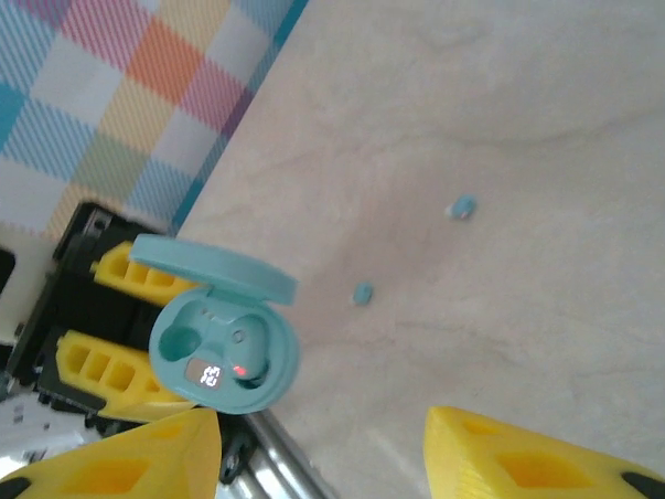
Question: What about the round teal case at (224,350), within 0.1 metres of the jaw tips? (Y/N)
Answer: Y

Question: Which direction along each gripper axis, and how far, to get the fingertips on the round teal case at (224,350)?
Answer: 0.033 metres left, then 0.020 metres down, then 0.055 metres forward

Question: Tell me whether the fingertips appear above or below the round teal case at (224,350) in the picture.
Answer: below

